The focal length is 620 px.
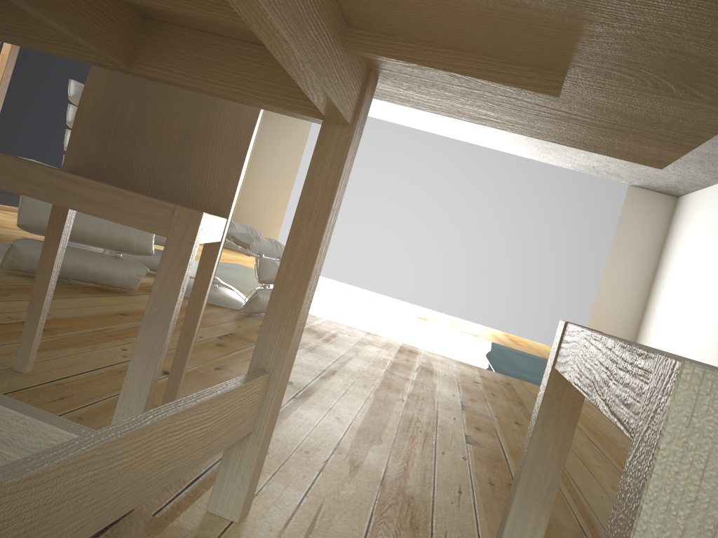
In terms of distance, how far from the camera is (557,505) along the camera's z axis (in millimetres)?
1504

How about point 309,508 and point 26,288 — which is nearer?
point 309,508

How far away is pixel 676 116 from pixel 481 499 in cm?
95

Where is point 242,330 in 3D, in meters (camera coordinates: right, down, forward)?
(-0.49, 0.34, 2.61)

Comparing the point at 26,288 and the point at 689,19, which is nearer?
the point at 689,19

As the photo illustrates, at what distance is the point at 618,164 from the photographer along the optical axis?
7726 mm

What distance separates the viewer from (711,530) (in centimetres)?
28

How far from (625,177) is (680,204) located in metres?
0.83

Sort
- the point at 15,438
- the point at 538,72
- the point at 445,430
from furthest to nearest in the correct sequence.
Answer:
the point at 445,430, the point at 538,72, the point at 15,438

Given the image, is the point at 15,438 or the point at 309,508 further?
the point at 309,508

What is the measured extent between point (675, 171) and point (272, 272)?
6.00 m

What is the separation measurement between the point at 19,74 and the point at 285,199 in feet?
16.1

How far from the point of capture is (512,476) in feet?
5.39

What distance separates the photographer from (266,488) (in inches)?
43.3

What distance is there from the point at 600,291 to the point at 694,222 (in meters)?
1.52

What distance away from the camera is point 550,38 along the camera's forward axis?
2.15 ft

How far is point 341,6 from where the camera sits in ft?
2.42

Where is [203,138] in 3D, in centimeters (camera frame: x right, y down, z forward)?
(-32, -23, 128)

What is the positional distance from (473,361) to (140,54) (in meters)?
3.33

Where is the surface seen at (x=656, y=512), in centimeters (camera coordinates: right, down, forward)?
(14, 12, 29)

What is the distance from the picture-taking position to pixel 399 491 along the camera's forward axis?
1281 millimetres

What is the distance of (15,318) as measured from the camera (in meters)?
1.74

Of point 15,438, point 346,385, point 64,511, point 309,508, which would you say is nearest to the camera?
point 64,511
